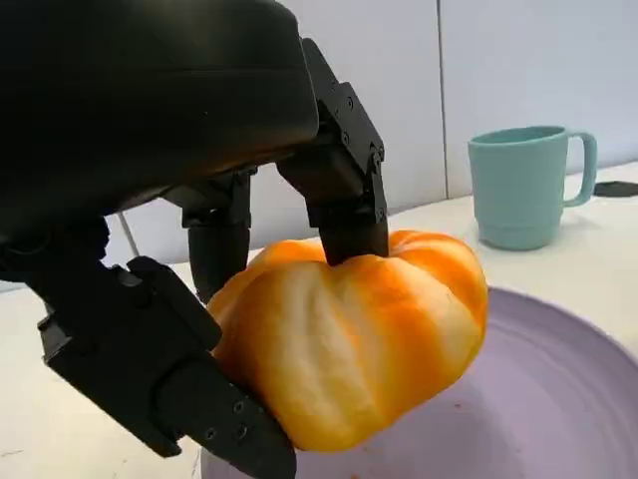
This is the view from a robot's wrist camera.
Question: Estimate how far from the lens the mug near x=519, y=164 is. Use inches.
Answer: roughly 11.1 inches

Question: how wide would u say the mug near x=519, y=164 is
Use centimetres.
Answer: roughly 9.0 centimetres

